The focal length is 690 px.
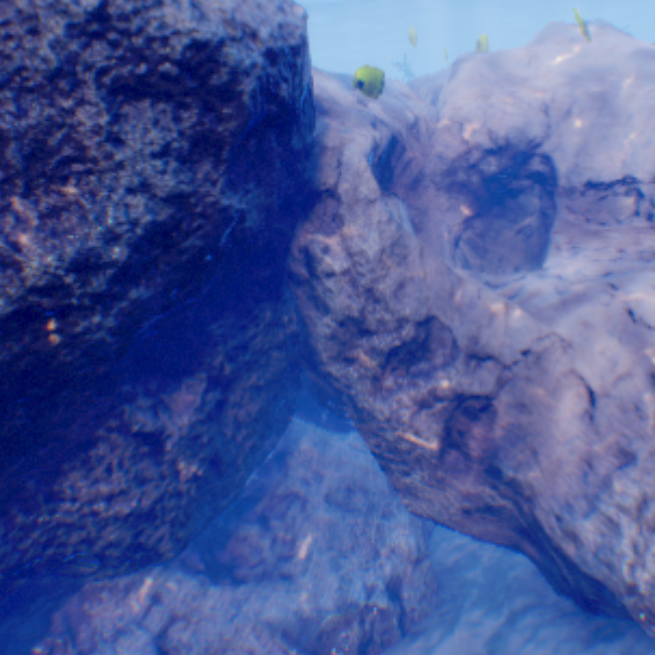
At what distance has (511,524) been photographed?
692 cm

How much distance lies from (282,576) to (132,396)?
3149 mm

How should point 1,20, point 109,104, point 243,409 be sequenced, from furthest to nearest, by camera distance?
point 243,409, point 109,104, point 1,20

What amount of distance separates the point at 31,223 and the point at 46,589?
424 cm

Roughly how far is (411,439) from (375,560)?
1914mm

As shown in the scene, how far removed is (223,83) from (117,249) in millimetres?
1272

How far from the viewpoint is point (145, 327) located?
5.43m

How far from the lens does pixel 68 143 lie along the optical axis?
4.09 meters

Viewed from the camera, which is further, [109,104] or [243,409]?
[243,409]

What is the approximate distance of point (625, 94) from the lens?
771 centimetres

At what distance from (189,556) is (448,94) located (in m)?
6.10

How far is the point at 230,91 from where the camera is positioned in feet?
14.6

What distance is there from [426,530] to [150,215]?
6.91 m

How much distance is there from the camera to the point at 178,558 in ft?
26.1

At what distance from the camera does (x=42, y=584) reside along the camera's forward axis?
708 cm

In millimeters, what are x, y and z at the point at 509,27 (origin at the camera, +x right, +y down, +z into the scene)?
(16640, -27428, 58216)

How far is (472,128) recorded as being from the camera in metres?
7.96

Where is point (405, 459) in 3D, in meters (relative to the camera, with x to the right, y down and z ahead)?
(0.77, 1.19, 6.98)

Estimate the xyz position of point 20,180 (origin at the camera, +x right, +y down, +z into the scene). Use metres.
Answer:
(-1.77, -0.88, 4.04)

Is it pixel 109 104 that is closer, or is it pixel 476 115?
pixel 109 104

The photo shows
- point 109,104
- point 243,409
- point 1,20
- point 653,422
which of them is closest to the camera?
point 1,20

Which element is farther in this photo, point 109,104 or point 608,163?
point 608,163

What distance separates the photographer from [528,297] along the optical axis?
687cm
